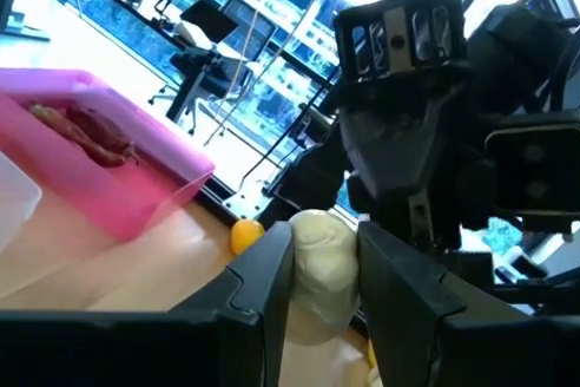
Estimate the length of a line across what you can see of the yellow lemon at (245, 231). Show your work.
Physical size ≈ 4.7 cm
Edge pixels: (231, 244), (257, 222)
Apparent size = √((257 − 231)² + (244 − 222)²) = 34 px
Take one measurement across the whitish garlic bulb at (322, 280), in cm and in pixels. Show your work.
Physical size ≈ 3.7 cm
Edge pixels: (321, 343), (325, 211)
Apparent size = √((325 − 321)² + (343 − 211)²) = 132 px
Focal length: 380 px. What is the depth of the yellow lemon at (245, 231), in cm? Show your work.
Depth = focal length × physical size ÷ apparent size = 380 × 4.7 ÷ 34 = 52.5 cm
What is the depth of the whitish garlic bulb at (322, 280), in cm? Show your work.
Depth = focal length × physical size ÷ apparent size = 380 × 3.7 ÷ 132 = 10.7 cm
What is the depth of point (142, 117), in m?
0.585
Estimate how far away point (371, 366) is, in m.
0.507
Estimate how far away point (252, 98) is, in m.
3.273
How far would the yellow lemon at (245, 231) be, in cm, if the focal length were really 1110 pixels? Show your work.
Depth = focal length × physical size ÷ apparent size = 1110 × 4.7 ÷ 34 = 153.4 cm
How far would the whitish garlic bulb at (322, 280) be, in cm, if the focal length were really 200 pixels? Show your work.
Depth = focal length × physical size ÷ apparent size = 200 × 3.7 ÷ 132 = 5.6 cm
